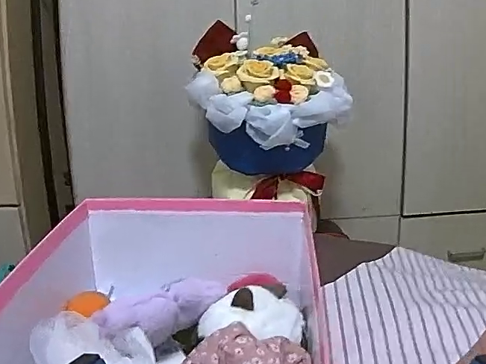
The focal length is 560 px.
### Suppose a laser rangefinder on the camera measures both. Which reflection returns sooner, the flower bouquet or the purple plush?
the purple plush

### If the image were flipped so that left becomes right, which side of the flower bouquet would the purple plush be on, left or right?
right

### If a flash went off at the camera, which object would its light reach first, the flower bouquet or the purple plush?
the purple plush

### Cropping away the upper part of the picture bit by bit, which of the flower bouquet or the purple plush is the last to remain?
the purple plush

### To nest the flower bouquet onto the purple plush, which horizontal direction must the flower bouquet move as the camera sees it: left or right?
left

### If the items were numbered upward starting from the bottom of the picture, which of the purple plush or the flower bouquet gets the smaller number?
the purple plush

